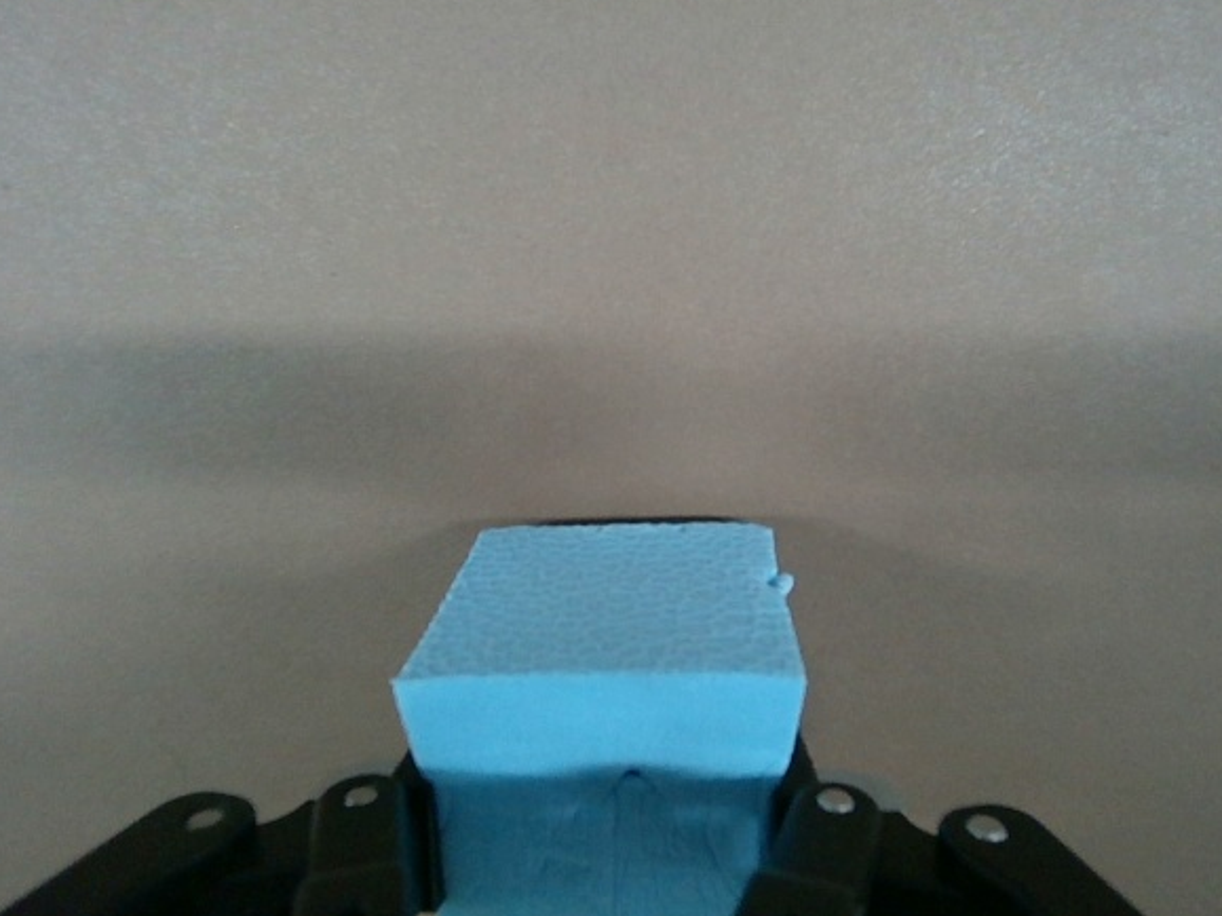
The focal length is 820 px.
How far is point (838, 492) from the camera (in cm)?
16.9
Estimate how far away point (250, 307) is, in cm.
16.4
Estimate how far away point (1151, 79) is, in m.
0.150
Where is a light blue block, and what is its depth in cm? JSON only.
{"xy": [602, 684], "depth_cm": 11.4}
